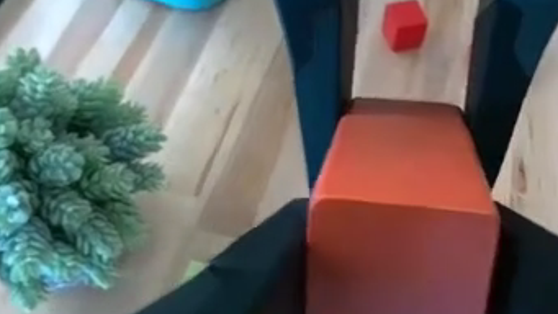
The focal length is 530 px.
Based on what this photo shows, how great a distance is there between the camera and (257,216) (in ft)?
1.258

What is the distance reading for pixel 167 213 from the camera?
388 millimetres

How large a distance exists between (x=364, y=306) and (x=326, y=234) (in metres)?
0.014

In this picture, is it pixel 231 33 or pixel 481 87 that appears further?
pixel 231 33

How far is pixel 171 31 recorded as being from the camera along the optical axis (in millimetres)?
470

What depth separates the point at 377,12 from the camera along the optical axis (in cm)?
47.7

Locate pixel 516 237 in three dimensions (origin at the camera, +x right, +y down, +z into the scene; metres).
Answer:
(0.038, 0.013, 0.082)

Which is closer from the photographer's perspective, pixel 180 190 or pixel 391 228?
pixel 391 228

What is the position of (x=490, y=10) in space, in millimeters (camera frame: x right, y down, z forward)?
(46, -32, 110)

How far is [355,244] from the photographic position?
3.33 inches

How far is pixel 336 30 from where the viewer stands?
11.7 centimetres

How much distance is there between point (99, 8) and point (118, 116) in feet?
0.692

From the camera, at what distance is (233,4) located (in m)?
0.486

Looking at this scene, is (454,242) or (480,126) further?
(480,126)

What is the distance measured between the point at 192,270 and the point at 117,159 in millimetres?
94

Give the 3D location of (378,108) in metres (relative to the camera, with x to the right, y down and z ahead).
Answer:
(0.024, -0.012, 0.125)

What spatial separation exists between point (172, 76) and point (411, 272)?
38.9 cm

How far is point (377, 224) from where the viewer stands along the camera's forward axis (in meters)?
0.083

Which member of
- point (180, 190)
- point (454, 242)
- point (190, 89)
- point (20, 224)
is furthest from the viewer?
point (190, 89)

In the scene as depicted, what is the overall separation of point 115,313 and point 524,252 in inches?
12.71

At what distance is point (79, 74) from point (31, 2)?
97mm

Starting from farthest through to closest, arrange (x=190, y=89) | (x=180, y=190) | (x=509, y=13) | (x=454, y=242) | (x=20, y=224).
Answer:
1. (x=190, y=89)
2. (x=180, y=190)
3. (x=20, y=224)
4. (x=509, y=13)
5. (x=454, y=242)

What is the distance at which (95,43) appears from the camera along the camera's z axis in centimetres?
46.6
